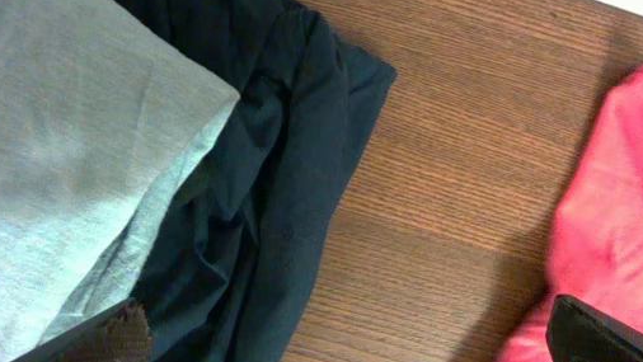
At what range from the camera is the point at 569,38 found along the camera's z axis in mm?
217

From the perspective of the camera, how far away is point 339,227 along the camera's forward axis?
0.213 m

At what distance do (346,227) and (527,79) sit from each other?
128 mm

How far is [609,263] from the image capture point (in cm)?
20.9

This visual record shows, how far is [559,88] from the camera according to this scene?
0.216 metres

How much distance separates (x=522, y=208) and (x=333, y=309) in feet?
0.374

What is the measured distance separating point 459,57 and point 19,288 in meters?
0.212

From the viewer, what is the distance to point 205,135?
149 mm

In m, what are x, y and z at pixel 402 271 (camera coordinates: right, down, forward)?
(0.042, 0.047, 0.213)

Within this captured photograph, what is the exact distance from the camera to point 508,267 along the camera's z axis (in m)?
0.214

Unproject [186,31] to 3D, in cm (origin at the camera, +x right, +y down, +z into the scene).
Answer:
(-5.8, -6.5, 18.1)

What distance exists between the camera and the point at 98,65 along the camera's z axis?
13.4 cm

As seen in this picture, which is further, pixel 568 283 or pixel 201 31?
pixel 568 283

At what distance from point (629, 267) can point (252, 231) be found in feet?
0.650

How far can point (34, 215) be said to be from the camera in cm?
13.7

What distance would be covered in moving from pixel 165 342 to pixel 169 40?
0.413 feet

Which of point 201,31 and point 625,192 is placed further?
point 625,192

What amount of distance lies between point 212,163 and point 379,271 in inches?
3.98

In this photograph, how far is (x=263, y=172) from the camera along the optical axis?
180 mm

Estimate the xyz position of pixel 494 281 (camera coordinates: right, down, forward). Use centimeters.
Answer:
(9.2, 5.4, 21.4)

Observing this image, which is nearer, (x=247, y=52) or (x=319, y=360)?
(x=247, y=52)
